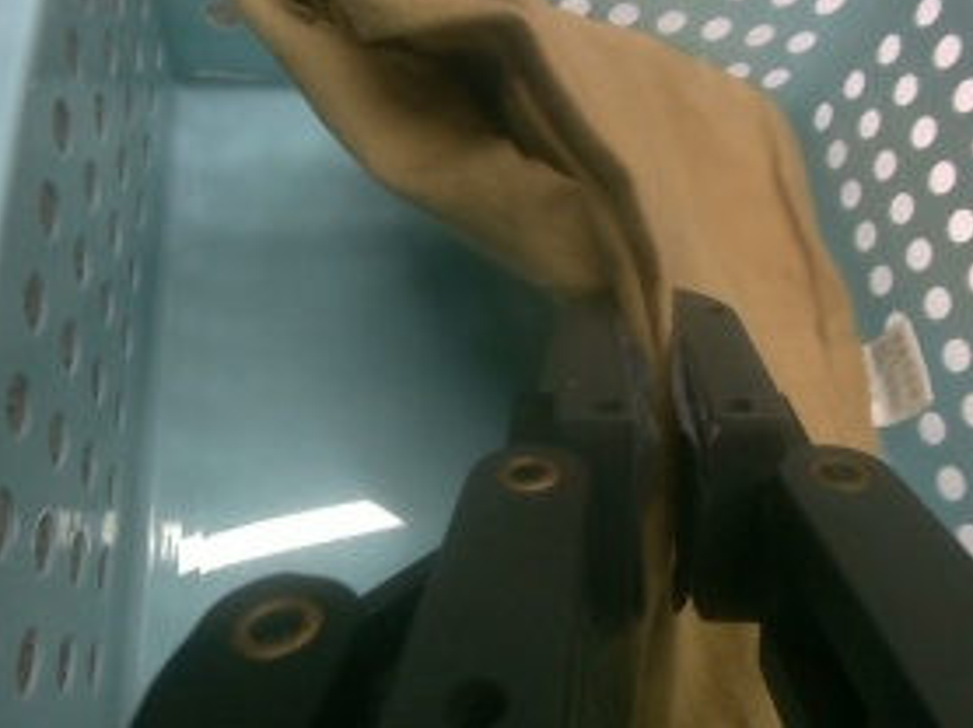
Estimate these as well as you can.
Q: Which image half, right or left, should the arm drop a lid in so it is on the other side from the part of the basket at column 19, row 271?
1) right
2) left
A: 1
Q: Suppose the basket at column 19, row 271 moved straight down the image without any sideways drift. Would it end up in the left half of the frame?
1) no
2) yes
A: 2
